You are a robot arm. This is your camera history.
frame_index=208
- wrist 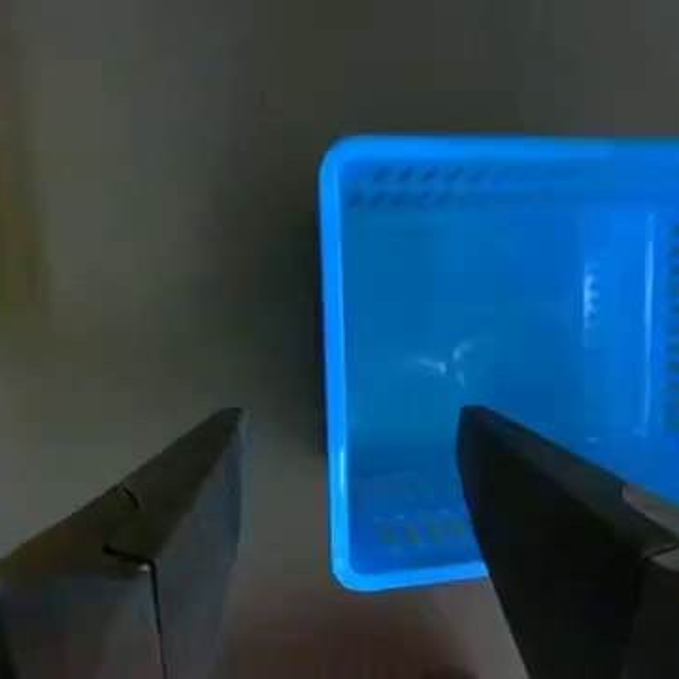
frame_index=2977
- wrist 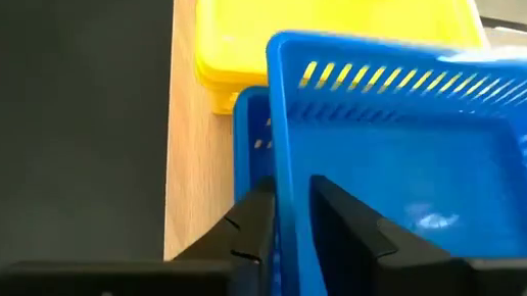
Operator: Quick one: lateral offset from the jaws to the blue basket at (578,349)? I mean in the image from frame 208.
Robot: 8.8 cm right
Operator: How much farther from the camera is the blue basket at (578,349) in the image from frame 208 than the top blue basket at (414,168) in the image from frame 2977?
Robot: 5.4 cm
